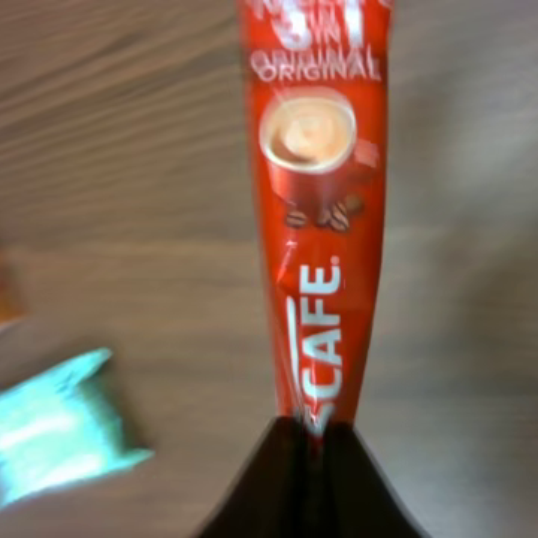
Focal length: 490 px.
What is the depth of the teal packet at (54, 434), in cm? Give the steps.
Actual span: about 6.9 cm
Edges: (32, 378), (73, 483)
Span in pixels = sqrt((73 - 32)^2 + (483 - 378)^2) = 113 px
Depth = focal length * actual span / span in pixels = 490 * 6.9 / 113 = 29.9 cm
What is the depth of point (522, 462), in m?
0.236
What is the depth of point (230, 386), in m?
0.282
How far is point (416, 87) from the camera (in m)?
0.232
